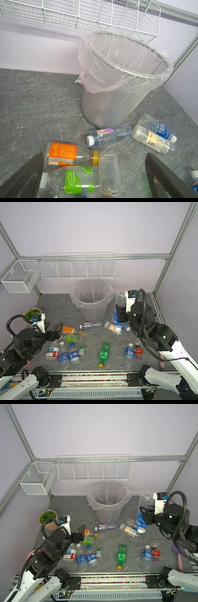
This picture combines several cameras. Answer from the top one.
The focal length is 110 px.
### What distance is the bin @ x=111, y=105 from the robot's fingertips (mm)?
272

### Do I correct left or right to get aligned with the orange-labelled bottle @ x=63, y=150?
left

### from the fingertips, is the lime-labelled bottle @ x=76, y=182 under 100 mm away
no

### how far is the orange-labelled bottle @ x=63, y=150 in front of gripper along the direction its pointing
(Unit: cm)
16.3

